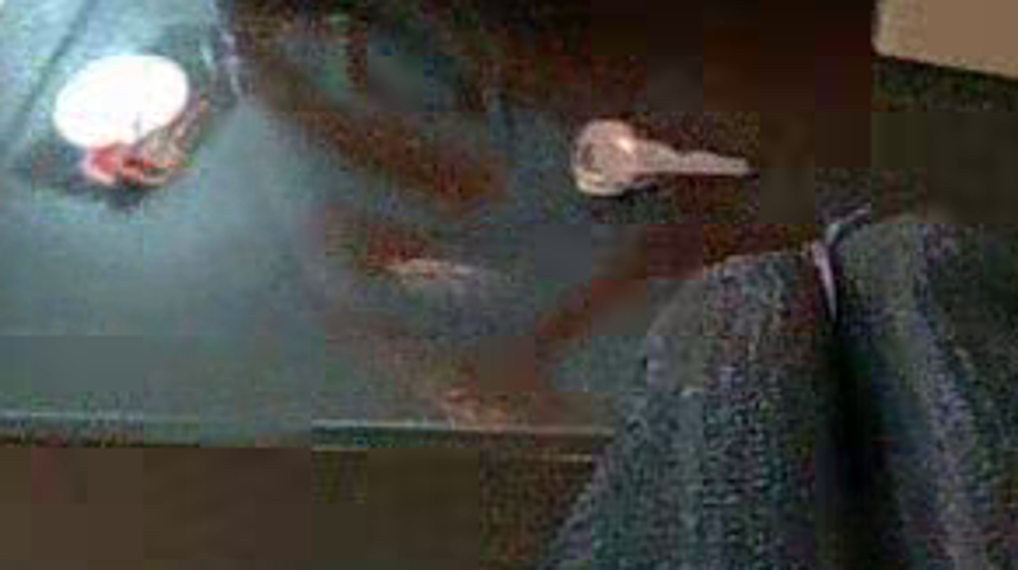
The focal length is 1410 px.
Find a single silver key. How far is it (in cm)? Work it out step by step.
Location: (655, 159)
Edge pixels: (571, 159), (743, 159)
Size in pixels = 743 − 571 = 172 px
Real size ≈ 5.4 cm
Distance from the camera = focal length × real size / size in pixels = 1410 × 5.4 / 172 = 44.3 cm
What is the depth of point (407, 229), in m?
0.43
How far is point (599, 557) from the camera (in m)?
0.07
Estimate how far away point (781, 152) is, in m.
0.44
